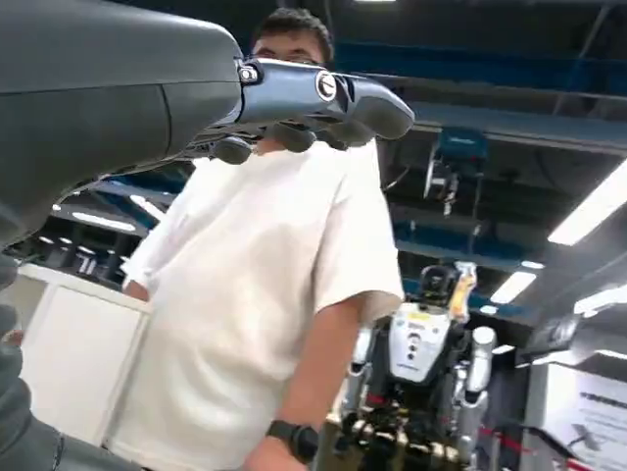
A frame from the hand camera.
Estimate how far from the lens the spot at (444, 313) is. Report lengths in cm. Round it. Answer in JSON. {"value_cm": 179}
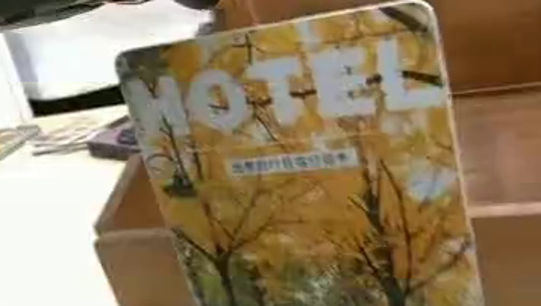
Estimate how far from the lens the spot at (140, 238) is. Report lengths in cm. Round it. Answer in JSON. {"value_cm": 13}
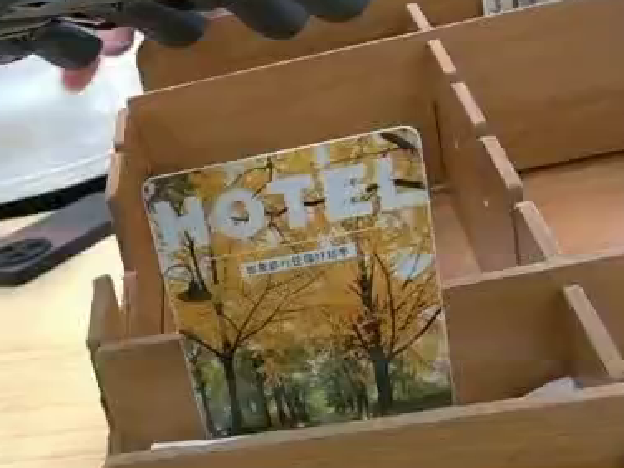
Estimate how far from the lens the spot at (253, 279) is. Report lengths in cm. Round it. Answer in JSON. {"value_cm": 15}
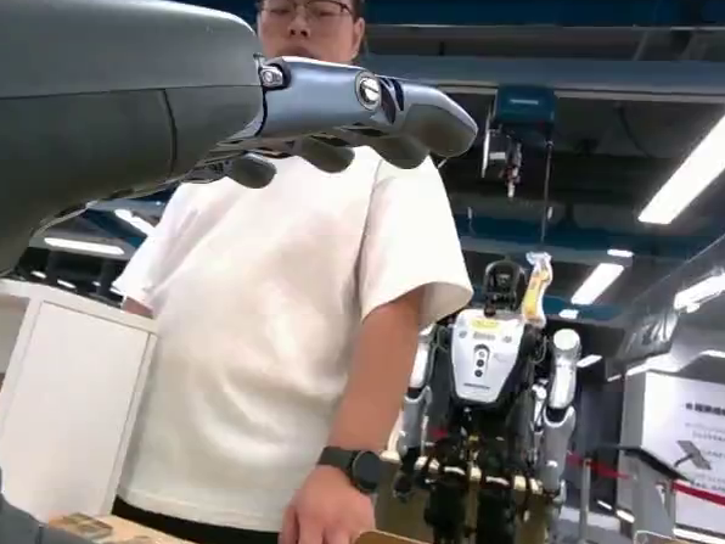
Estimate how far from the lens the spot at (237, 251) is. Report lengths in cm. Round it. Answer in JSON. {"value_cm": 69}
